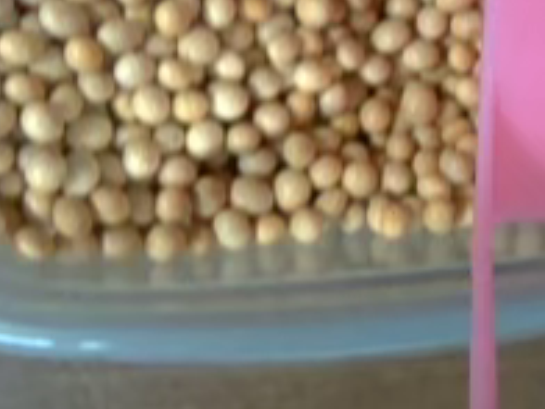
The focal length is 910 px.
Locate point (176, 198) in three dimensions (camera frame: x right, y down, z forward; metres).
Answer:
(-0.015, -0.001, 0.160)

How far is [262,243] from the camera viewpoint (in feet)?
0.521

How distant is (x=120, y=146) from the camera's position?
0.162 meters

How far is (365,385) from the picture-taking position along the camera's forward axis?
216mm

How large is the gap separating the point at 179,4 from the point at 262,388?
0.329 ft

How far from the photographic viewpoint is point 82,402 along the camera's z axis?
0.744ft

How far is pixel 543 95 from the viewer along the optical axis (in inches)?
3.43

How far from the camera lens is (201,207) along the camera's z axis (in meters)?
0.162

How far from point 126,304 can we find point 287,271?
0.082ft

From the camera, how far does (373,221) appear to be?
162mm

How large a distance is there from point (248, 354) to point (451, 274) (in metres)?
0.034

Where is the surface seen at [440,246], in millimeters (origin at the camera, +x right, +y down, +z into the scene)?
(30, 7, 159)

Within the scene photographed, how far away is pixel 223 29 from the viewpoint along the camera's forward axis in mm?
160

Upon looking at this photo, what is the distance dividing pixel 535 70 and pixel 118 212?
3.51 inches

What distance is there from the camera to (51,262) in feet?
0.509

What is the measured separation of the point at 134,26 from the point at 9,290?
0.150 ft

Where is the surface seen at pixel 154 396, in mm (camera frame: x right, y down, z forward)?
(-26, 44, 224)
